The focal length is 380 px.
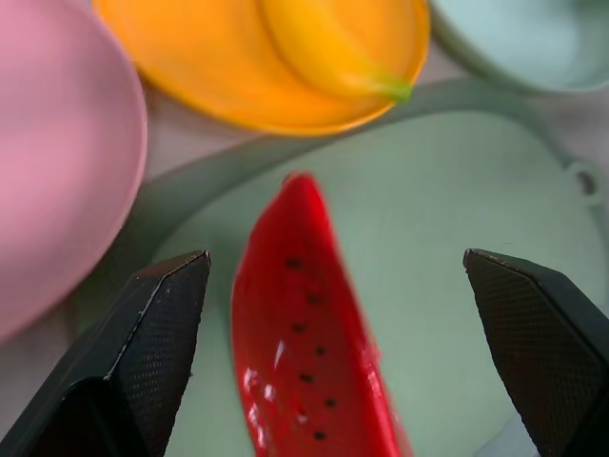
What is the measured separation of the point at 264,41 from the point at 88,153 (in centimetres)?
12.1

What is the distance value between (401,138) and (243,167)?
10.0cm

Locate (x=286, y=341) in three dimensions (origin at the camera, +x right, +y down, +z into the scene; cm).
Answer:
(-0.7, 4.0, 13.4)

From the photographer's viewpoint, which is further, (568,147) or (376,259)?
(568,147)

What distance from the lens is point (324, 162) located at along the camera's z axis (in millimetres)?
210

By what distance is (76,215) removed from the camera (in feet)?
0.539

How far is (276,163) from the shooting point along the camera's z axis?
20.3cm

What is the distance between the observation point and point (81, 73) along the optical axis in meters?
0.177

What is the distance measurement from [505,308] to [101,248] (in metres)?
0.148

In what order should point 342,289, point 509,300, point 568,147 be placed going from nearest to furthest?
point 509,300 < point 342,289 < point 568,147

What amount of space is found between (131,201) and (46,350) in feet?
0.231

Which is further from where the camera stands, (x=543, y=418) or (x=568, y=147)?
(x=568, y=147)

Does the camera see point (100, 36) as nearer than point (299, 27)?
Yes

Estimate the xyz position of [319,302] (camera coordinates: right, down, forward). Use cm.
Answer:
(0.4, 2.3, 11.9)

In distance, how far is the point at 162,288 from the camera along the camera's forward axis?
2.82 inches

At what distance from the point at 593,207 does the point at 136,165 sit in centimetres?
30.2

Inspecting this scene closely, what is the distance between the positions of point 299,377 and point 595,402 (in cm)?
9.0

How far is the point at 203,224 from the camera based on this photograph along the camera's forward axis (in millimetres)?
182

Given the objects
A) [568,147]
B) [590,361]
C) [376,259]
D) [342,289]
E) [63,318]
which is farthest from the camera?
[568,147]

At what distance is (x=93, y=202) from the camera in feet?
0.545

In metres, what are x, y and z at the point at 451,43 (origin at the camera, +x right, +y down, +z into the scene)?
(0.103, -0.132, 0.263)

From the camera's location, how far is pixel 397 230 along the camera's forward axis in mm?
212

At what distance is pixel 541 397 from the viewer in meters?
0.069
